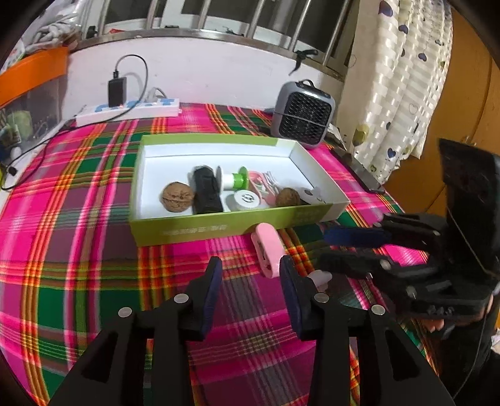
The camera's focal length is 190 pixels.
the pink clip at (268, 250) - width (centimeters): 2.5
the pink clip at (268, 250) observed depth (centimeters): 15.7
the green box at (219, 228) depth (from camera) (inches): 6.5
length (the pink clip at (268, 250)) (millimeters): 49
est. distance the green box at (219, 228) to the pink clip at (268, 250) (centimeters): 4.6
